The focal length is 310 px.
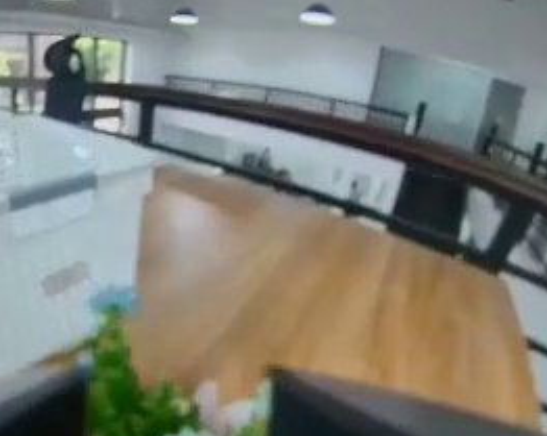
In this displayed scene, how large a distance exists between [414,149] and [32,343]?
0.899m

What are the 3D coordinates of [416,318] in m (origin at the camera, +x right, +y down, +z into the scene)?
(0.235, 0.156, 0.504)

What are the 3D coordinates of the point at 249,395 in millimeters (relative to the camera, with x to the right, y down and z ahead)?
(-17, 190, 315)

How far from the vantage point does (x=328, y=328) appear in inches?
17.33

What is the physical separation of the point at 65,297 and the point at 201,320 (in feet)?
0.612

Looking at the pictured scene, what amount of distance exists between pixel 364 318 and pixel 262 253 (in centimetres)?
21.0

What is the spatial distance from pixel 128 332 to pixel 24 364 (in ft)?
0.434

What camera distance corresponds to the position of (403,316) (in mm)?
503

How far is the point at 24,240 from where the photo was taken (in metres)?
0.198

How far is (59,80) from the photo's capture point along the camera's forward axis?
0.983 meters

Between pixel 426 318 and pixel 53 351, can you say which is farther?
pixel 426 318

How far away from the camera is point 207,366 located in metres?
0.335

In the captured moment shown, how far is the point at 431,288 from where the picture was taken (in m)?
0.594

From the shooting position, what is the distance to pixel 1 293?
0.644 ft

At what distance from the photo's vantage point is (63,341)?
0.278 metres

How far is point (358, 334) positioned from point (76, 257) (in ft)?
1.243

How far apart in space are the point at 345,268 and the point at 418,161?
0.418 meters

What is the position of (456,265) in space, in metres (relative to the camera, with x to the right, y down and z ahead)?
(0.413, 0.103, 0.701)

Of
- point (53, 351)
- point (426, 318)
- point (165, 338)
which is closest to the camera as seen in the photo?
point (53, 351)

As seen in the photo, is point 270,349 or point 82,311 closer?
point 82,311

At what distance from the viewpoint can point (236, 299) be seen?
454 millimetres

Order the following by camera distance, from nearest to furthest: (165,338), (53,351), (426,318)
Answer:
(53,351)
(165,338)
(426,318)

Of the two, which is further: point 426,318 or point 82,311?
point 426,318
